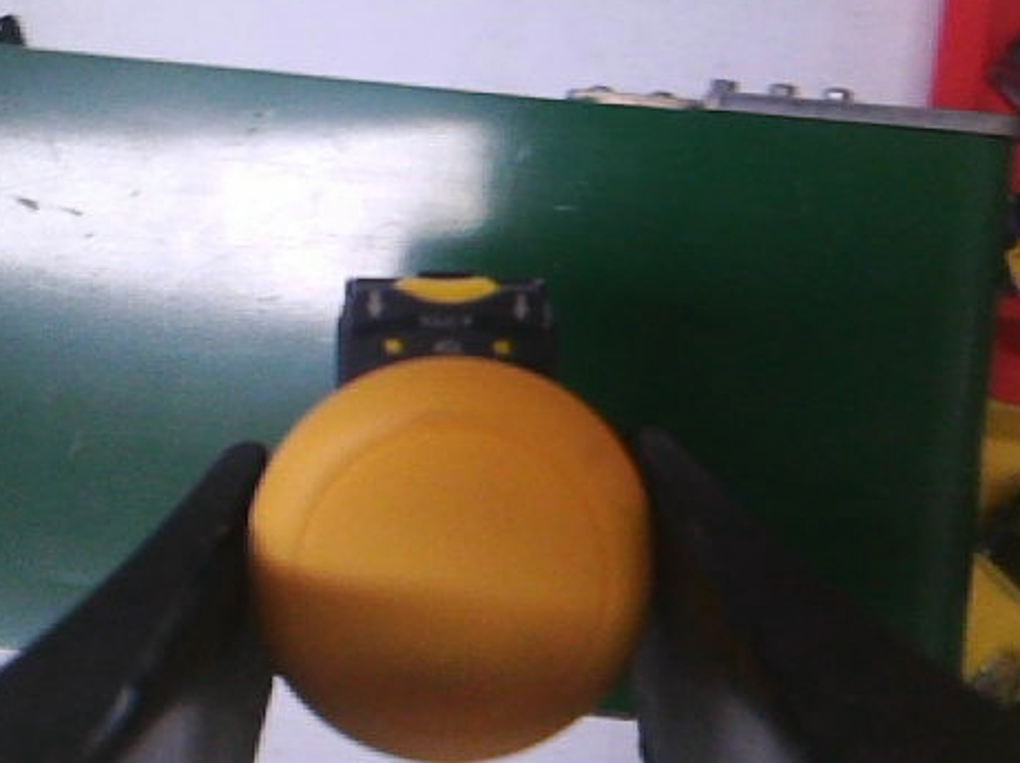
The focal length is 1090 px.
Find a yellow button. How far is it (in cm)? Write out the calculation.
Location: (448, 565)
Edges: (252, 575), (649, 546)
Size in the image = sqrt((649 - 252)**2 + (575 - 546)**2) = 398 px
True size ~ 3.5 cm
Depth = focal length * true size / size in the image = 1090 * 3.5 / 398 = 9.6 cm
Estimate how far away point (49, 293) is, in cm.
27.1
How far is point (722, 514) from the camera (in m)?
0.094
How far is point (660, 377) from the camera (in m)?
0.266
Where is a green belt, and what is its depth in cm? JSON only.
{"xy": [74, 385], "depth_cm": 27.0}
